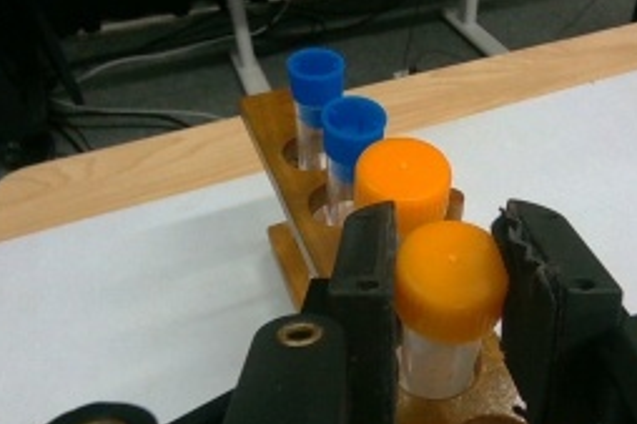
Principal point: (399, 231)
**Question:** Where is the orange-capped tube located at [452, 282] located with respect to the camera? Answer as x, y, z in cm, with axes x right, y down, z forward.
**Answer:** (0.8, 0.8, 8.5)

